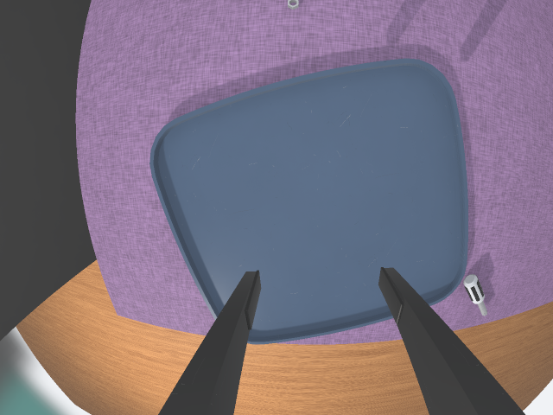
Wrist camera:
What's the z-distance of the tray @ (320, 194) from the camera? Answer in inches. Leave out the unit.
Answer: 8.6
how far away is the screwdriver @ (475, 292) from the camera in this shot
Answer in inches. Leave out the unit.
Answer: 8.4
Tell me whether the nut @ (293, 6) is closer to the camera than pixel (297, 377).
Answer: yes
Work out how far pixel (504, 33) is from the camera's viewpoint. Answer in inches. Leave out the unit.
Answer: 5.5
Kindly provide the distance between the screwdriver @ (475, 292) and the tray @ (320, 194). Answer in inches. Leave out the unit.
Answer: 9.0
